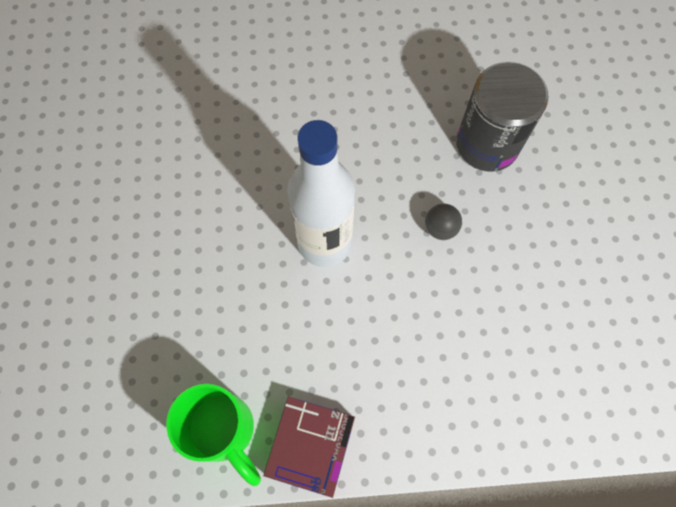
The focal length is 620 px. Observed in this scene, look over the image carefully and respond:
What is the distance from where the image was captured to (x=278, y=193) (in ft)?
2.293

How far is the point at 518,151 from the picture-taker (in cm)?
67.3

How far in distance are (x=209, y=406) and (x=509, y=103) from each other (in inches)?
16.70

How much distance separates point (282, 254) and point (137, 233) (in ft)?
0.536

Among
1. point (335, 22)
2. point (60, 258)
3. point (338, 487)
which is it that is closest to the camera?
point (338, 487)

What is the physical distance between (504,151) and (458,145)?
0.064 m

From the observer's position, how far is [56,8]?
780 mm

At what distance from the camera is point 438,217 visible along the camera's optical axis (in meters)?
0.648

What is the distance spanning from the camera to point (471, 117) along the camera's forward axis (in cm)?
63.7

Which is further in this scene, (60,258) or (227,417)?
(60,258)

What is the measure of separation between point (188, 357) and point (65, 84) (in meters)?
0.372

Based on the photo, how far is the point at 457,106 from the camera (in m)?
0.734

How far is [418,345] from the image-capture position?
64.4cm

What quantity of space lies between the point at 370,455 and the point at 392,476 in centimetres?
2.8

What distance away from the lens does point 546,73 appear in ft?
2.452

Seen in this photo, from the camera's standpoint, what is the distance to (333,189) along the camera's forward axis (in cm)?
51.5

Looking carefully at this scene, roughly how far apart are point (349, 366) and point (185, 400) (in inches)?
6.65

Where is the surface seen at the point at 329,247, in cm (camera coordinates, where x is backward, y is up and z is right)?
(-61.0, 0.6, -0.8)

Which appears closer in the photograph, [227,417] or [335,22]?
[227,417]

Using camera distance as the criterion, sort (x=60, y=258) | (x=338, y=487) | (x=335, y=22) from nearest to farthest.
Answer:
(x=338, y=487) → (x=60, y=258) → (x=335, y=22)

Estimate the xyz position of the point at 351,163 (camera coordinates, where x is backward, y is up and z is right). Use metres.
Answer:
(-0.710, 0.103, 0.015)

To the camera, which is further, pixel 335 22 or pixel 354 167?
pixel 335 22

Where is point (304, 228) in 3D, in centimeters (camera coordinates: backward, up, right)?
(-57.2, 2.3, -3.1)
